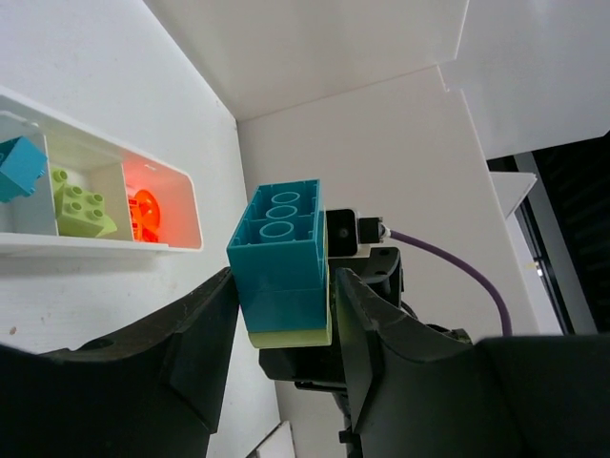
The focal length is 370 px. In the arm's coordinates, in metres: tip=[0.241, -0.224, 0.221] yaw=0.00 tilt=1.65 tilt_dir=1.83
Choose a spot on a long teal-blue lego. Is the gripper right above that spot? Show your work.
Long teal-blue lego: at (276, 250)
Going straight down, the gripper lands: left of the image
Offset right in the image ≈ -0.021 m (measured in the arm's xy plane; from this camera angle, the point appears right of the landing spot)
Offset up in the image ≈ -0.012 m
Image right, in the arm's axes = (cos(yaw), sin(yaw)) = (cos(0.00), sin(0.00)) = (1.000, 0.000)
Image up, in the arm's axes = (-sin(yaw), cos(yaw)) = (0.000, 1.000)
Move = offset right × image right + offset up × image up = -0.021 × (1.000, 0.000) + (-0.012) × (0.000, 1.000) = (-0.021, -0.012) m
New position = tip + move = (0.241, -0.224) + (-0.021, -0.012) = (0.220, -0.236) m
Length of the move = √((-0.021)² + (-0.012)²) = 0.024 m
Lined up (within 0.02 m)? 0.024 ≥ 0.02, so no
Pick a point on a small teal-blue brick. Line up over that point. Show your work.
Small teal-blue brick: at (270, 310)
Going straight down, the gripper lands: left of the image
Offset right in the image ≈ 0.005 m
Offset up in the image ≈ -0.013 m
Image right, in the arm's axes = (cos(yaw), sin(yaw)) = (cos(0.00), sin(0.00)) = (1.000, 0.000)
Image up, in the arm's axes = (-sin(yaw), cos(yaw)) = (0.000, 1.000)
Move = offset right × image right + offset up × image up = 0.005 × (1.000, 0.000) + (-0.013) × (0.000, 1.000) = (0.005, -0.013) m
New position = tip + move = (0.241, -0.224) + (0.005, -0.013) = (0.246, -0.237) m
Length of the move = √(0.005² + (-0.013)²) = 0.014 m
Lined up already (within 0.02 m)? 0.014 < 0.02, so yes
